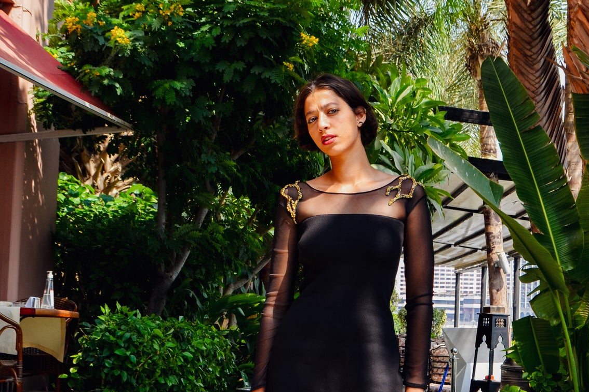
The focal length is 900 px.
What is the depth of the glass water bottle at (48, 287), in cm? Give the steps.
Endpoints: (52, 271), (45, 308)
Actual size ≈ 26.5 cm
Size in the image = √((52 - 45)² + (308 - 271)²) = 38 px
Depth = focal length · actual size / size in the image = 900 · 26.5 / 38 = 627.6 cm
